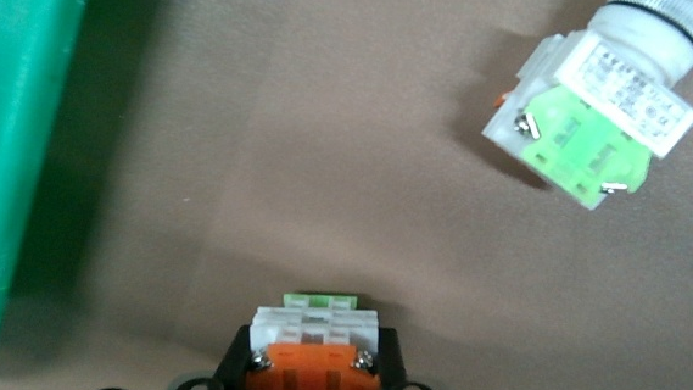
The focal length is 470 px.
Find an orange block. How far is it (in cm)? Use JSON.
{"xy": [309, 375], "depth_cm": 12.8}
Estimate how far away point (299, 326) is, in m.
0.137
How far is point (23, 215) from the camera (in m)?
0.130
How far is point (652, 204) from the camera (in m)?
0.150
